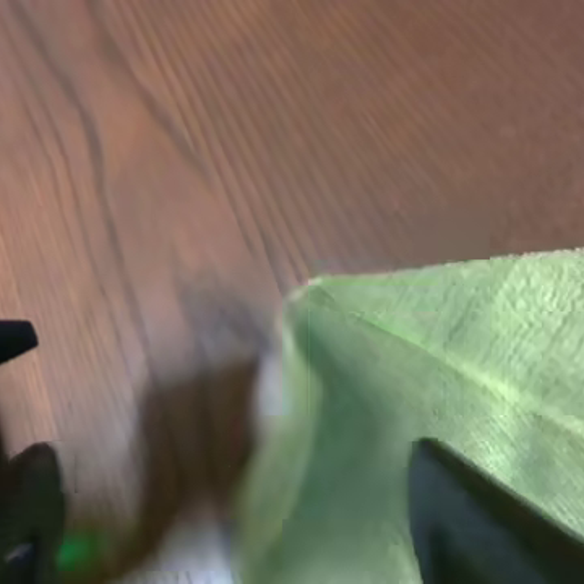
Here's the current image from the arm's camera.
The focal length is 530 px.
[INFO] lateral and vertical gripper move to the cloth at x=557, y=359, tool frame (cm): 11.4 to the right and 2.6 down
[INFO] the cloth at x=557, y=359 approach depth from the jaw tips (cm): 8.4
